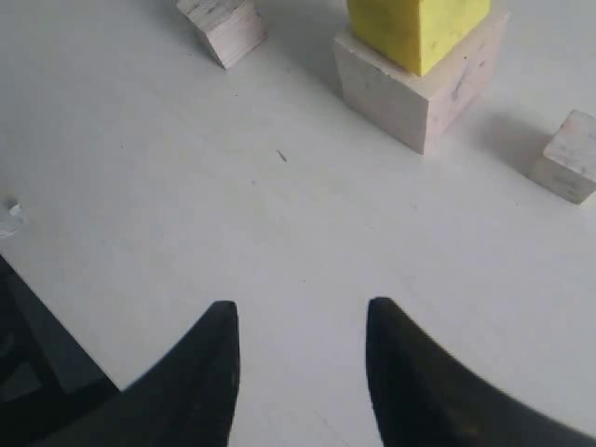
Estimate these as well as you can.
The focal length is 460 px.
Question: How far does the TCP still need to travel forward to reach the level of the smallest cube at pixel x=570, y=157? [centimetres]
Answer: 17.9

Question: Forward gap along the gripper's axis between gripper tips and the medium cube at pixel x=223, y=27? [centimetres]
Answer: 31.5

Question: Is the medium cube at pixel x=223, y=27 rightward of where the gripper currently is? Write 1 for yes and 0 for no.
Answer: 0

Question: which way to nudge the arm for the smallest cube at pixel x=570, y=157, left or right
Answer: right

